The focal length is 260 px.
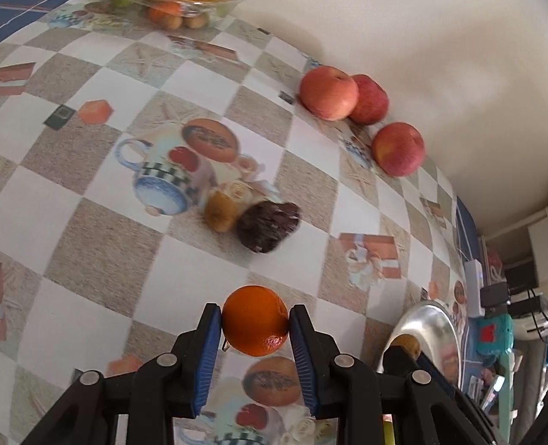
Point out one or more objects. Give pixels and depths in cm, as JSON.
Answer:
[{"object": "small brown fruit", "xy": [221, 211], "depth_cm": 17.1}]

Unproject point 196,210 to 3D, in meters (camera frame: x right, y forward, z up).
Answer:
(-0.055, 0.181, 0.009)

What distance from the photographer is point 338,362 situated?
0.073 metres

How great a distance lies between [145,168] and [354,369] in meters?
0.177

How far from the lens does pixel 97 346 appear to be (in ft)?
0.376

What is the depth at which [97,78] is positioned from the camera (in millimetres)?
169

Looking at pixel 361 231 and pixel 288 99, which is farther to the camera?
pixel 288 99

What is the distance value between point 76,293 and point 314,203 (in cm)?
20.4

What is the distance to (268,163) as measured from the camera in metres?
0.228

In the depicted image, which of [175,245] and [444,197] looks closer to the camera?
[175,245]

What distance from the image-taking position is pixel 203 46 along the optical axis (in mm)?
254

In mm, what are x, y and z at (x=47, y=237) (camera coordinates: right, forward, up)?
(-142, 119, -6)

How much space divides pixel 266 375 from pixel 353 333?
9.6 cm

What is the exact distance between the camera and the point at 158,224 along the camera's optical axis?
164 millimetres

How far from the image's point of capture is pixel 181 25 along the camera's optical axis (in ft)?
0.817

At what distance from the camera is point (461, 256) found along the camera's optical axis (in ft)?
1.407

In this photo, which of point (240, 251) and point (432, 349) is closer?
point (240, 251)

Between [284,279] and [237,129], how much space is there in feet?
0.445
